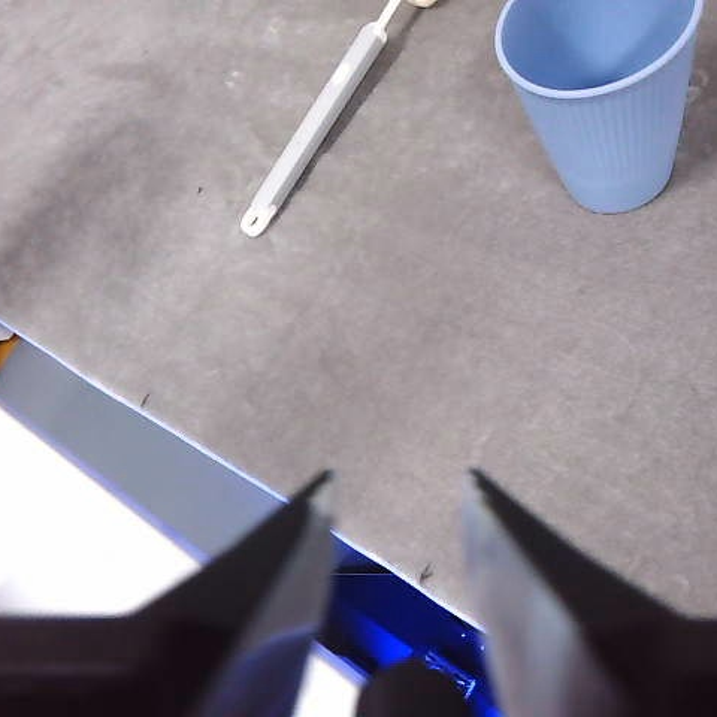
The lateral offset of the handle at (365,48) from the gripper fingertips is 0.024 metres to the left.
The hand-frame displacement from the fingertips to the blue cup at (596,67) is 0.100 metres to the right, 0.085 metres up and 0.259 metres forward.
